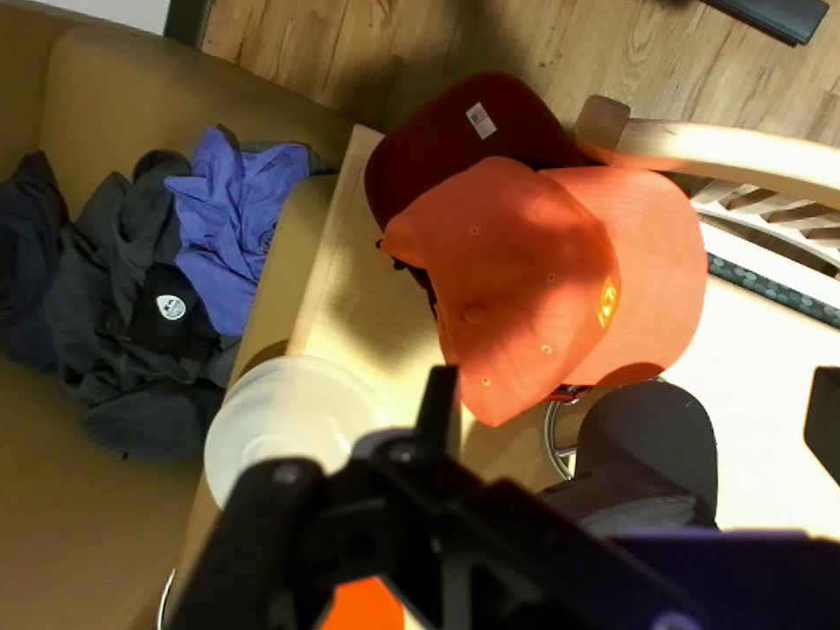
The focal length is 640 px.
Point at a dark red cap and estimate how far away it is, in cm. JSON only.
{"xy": [464, 131], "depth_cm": 52.9}
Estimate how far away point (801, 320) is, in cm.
53.5
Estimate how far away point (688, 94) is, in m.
1.233
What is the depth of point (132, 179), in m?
0.909
